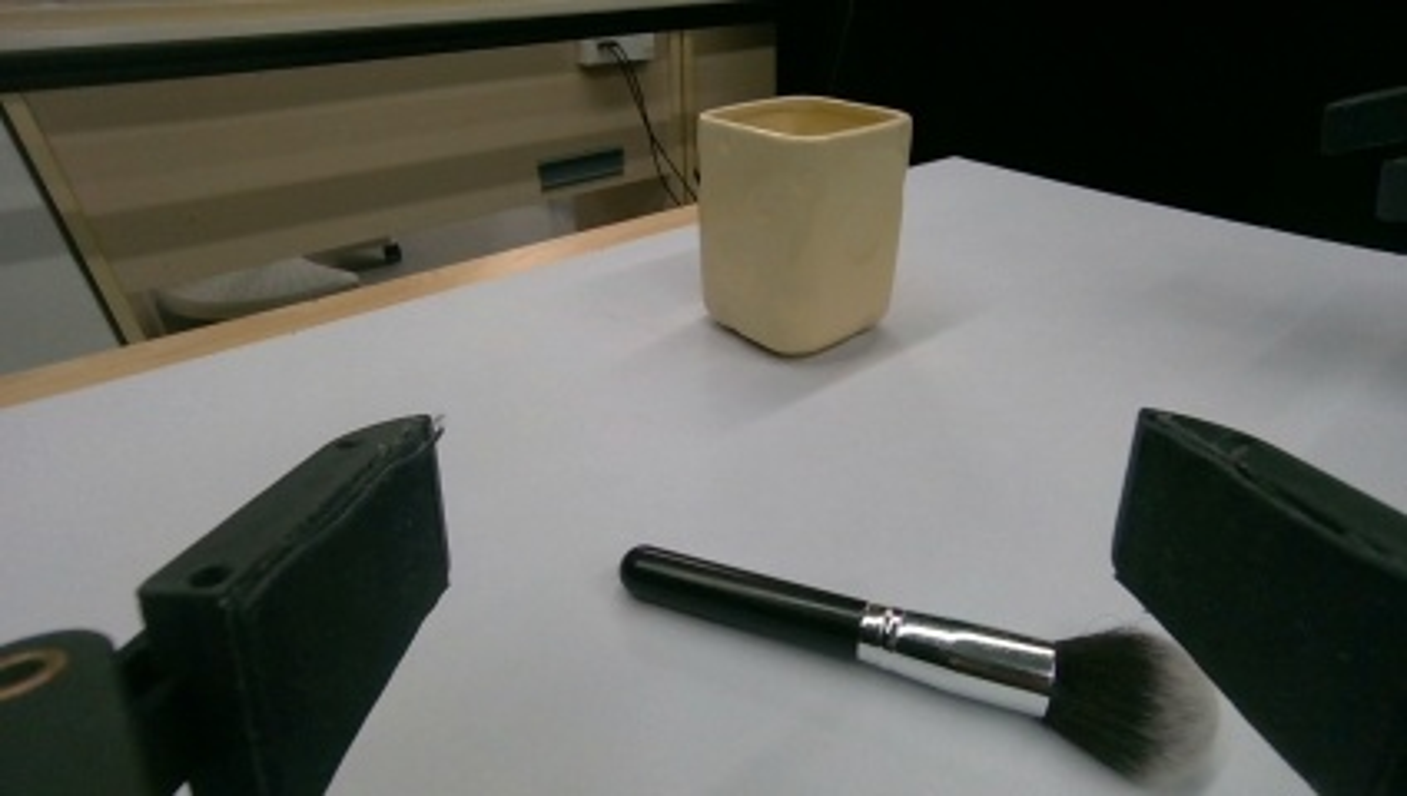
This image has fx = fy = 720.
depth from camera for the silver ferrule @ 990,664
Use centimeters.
19.3 centimeters

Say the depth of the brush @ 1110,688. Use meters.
0.184 meters

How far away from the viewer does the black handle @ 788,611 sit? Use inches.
8.4 inches

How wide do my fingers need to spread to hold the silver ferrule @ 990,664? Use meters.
0.018 meters

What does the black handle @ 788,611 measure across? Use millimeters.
16 millimeters

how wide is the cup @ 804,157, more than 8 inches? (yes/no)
no

